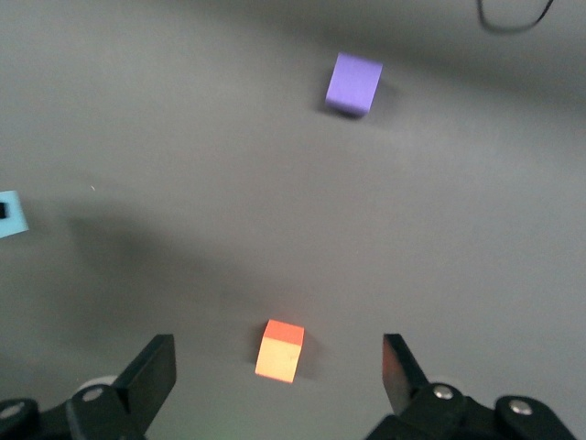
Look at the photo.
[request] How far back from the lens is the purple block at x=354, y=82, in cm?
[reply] 46.8 cm
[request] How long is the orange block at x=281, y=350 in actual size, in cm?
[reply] 8.9 cm
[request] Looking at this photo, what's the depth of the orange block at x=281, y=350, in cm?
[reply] 53.2 cm
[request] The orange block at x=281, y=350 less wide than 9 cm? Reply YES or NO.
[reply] YES
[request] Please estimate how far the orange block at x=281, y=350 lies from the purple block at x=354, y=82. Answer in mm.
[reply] 396 mm
